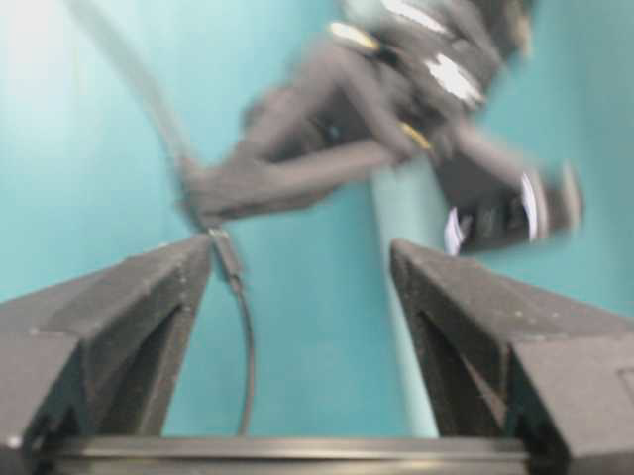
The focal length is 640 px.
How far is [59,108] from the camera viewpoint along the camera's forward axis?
37.6 cm

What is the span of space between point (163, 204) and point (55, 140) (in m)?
0.08

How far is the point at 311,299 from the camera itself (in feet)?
1.61

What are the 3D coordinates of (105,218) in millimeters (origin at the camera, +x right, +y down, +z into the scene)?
(-122, -17, 380)

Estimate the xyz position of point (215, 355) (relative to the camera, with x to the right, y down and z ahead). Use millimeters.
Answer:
(-62, 70, 413)

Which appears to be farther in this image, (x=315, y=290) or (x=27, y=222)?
(x=315, y=290)

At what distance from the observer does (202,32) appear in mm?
476

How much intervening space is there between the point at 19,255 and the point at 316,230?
238 millimetres

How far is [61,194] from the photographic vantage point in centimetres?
36.4

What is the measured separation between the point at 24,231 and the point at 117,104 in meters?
0.11

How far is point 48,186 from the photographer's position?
1.176 feet

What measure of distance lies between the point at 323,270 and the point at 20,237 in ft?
0.77

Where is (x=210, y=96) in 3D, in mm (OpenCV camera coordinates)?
(-74, -109, 466)

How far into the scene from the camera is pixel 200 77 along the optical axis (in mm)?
464

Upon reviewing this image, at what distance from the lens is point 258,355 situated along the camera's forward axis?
439 millimetres

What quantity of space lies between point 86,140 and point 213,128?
0.339ft

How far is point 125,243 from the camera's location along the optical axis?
385mm

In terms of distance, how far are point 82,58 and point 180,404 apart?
219 mm

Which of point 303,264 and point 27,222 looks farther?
point 303,264

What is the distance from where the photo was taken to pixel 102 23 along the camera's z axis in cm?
41.2
